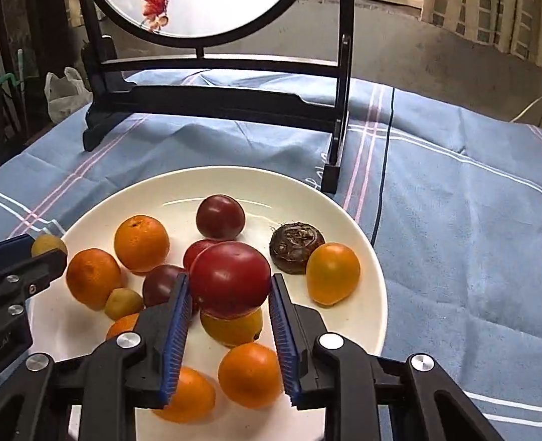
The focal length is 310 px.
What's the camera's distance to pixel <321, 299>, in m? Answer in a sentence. The estimated depth of pixel <321, 299> from the camera is 0.204 m.
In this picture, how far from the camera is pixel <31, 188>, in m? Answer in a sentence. The distance from the camera to pixel <31, 188> is 0.308 m.
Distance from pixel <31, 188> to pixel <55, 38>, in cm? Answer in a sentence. Pixel <55, 38> and pixel <31, 188> are 126.3 cm apart.
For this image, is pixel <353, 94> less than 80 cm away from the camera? yes
